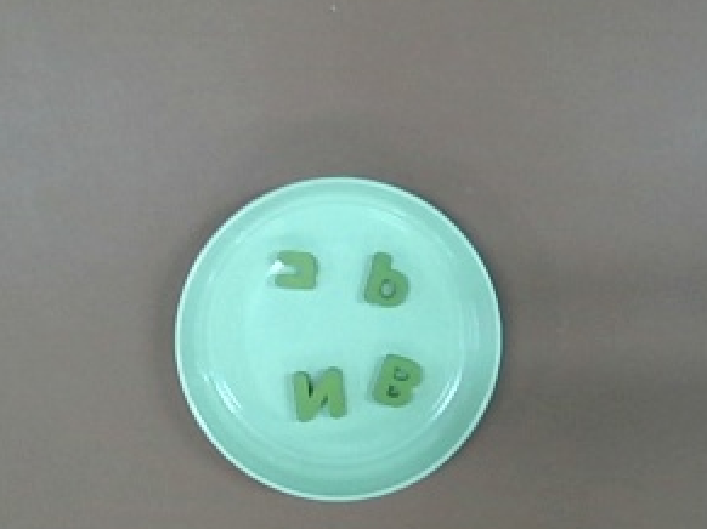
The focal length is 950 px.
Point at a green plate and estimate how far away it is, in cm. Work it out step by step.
Position in the image: (219, 374)
Edge pixels: (176, 339), (501, 339)
Apparent span = 501 - 176 = 325 px
True span ≈ 20.0 cm
Distance = focal length · true span / apparent span = 950 · 20.0 / 325 = 58.5 cm
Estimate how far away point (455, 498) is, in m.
0.611
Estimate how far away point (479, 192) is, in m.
0.604
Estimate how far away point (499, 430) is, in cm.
61.0
